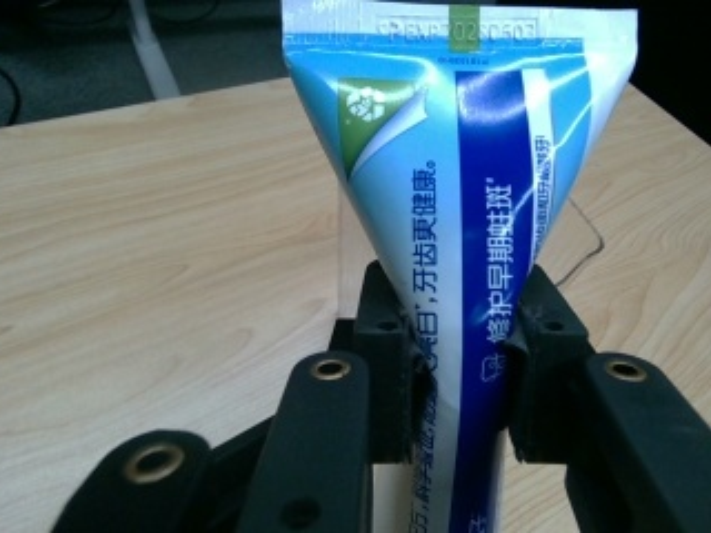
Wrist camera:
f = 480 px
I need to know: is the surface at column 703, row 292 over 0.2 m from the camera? Yes.
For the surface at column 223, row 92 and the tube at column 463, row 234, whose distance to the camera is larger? The surface at column 223, row 92.
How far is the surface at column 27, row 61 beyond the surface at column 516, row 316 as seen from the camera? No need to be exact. Roughly 1.29 m.
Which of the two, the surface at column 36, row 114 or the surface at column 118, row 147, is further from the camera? The surface at column 36, row 114.
